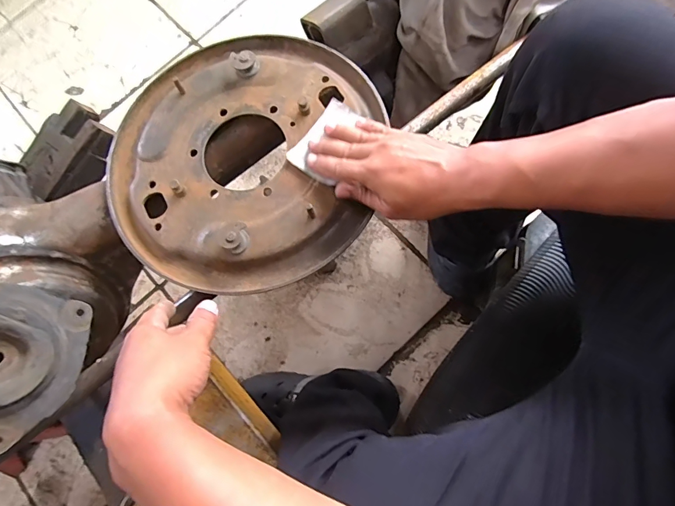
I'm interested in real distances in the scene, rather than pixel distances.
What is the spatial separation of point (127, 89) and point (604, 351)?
969 mm

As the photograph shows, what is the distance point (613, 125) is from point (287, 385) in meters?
0.555

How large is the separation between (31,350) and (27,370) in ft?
0.058

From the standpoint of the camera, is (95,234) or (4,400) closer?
(4,400)

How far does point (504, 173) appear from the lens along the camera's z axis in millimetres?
309

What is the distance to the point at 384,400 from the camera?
22.97 inches

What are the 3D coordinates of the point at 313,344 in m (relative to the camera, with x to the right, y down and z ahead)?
(-0.043, 0.165, 0.725)

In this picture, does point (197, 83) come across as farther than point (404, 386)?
No

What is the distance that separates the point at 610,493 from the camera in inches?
10.64

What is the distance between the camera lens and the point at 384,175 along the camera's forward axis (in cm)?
34.8

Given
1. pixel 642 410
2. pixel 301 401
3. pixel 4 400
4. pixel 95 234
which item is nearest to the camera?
pixel 642 410

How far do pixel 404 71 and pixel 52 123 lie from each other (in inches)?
21.45

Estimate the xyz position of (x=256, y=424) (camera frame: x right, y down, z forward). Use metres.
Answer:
(-0.112, 0.236, 0.556)

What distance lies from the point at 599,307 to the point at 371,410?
0.962ft

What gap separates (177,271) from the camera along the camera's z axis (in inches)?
16.14

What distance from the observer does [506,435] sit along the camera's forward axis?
0.968 feet

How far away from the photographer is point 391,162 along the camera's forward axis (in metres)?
0.348

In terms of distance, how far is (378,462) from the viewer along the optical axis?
0.948 ft

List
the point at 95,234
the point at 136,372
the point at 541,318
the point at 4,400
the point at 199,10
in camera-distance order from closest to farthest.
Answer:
the point at 136,372 < the point at 4,400 < the point at 95,234 < the point at 541,318 < the point at 199,10

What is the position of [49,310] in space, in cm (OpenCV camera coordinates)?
(-27.8, 5.6, 38.9)

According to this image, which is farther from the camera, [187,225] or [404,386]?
[404,386]

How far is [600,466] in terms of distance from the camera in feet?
0.916

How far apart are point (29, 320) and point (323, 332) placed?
1.473 ft
